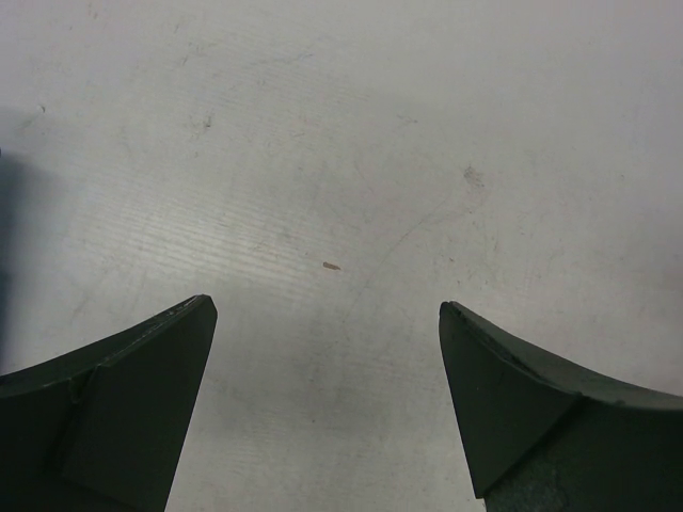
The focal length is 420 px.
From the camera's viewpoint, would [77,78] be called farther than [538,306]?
No

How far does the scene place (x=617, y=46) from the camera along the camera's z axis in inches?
14.05

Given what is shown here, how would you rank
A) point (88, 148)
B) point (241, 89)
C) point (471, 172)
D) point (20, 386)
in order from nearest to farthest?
1. point (20, 386)
2. point (88, 148)
3. point (241, 89)
4. point (471, 172)

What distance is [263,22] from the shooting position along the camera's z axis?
0.946ft

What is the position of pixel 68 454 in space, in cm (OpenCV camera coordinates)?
(-4.7, 3.4, 7.2)

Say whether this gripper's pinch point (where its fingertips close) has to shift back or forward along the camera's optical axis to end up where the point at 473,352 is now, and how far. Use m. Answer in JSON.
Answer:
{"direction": "back", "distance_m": 0.038}

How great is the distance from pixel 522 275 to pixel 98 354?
300 millimetres

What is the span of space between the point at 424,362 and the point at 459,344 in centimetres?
18.1

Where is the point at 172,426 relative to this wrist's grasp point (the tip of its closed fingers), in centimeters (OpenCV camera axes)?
(-4.1, 2.9, -3.4)

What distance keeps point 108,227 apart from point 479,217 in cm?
25.5

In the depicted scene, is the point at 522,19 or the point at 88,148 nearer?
the point at 88,148

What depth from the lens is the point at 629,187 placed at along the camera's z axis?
35.0cm

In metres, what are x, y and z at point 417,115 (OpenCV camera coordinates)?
(0.058, -0.107, 0.310)

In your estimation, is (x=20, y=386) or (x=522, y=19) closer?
(x=20, y=386)

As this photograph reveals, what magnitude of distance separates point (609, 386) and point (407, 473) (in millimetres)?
247

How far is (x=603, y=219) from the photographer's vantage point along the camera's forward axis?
1.121 feet

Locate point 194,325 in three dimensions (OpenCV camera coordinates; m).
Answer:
(-0.046, 0.021, 0.132)

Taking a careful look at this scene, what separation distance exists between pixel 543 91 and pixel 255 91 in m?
0.230

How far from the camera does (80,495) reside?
7.7cm

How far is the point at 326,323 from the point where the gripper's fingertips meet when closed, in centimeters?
13.7

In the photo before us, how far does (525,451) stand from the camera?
0.263 feet

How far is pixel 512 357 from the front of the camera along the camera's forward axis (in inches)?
3.62

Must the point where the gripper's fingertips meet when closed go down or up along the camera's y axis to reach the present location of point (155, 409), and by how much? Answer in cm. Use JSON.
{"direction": "down", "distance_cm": 2.0}

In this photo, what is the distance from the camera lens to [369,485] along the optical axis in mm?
283

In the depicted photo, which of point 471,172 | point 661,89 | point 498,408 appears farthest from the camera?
point 661,89

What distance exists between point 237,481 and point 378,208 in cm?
20.3

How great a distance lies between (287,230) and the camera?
0.282 metres
